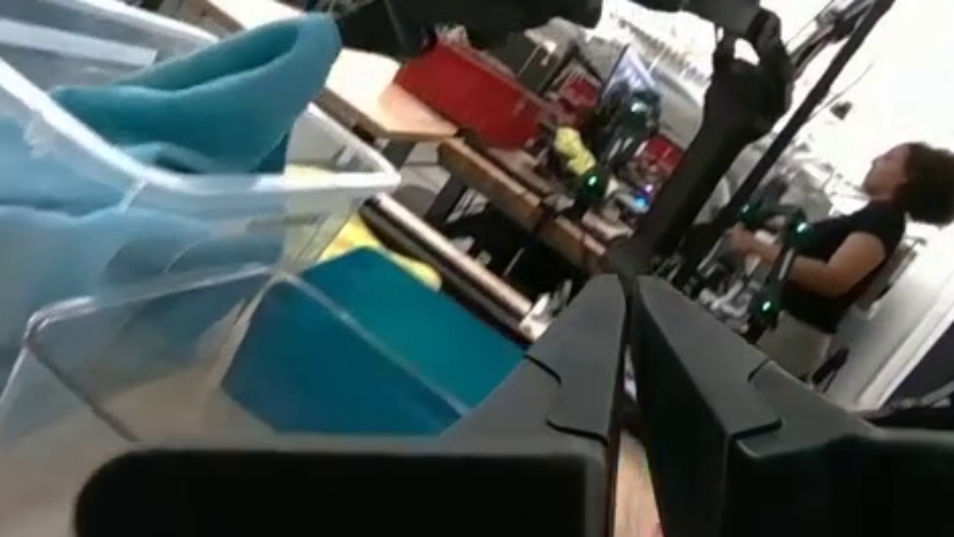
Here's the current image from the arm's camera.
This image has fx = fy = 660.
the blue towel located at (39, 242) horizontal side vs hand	Left.
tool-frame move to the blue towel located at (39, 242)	Left by 8.6 inches / down by 1.9 inches / forward by 5.2 inches.
